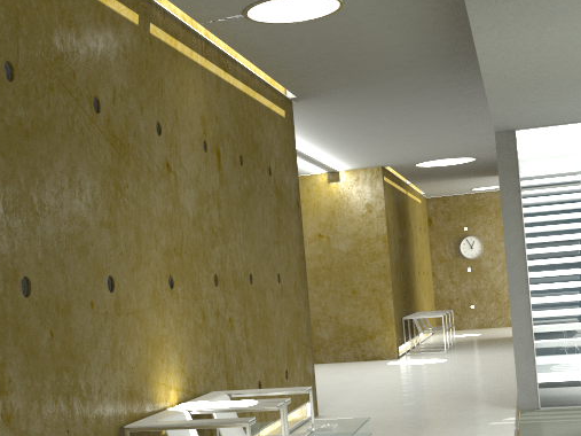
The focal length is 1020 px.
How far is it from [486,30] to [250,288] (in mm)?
3368

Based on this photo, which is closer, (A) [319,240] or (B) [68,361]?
(B) [68,361]

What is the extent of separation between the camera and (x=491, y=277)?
24.9m

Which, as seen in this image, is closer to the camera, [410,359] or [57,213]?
[57,213]

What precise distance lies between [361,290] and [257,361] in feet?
30.2

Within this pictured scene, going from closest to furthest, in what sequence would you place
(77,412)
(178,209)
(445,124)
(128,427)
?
(77,412) → (128,427) → (178,209) → (445,124)

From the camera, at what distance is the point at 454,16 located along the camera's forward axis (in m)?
7.92

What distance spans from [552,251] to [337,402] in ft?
10.4

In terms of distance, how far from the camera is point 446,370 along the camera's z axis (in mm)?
14695

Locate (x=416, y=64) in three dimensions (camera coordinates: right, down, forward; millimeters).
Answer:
(1151, -1401, 9540)

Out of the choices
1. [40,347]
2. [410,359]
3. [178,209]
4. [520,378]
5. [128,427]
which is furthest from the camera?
[410,359]

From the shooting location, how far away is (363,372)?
15332 millimetres

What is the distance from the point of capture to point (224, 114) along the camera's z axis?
26.8 ft

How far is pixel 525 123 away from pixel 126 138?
4.86 m

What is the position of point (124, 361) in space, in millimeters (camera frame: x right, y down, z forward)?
(-935, 809, 5643)

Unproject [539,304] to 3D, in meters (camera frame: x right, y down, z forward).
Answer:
(2.39, 0.84, 9.94)

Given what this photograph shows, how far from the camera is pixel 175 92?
23.1 ft

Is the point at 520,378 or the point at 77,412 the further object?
the point at 520,378

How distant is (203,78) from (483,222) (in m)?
18.1

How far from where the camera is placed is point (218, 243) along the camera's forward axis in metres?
7.67

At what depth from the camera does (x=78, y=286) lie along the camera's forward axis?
16.9 ft

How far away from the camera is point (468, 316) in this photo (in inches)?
981

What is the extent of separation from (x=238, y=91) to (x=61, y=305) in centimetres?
412
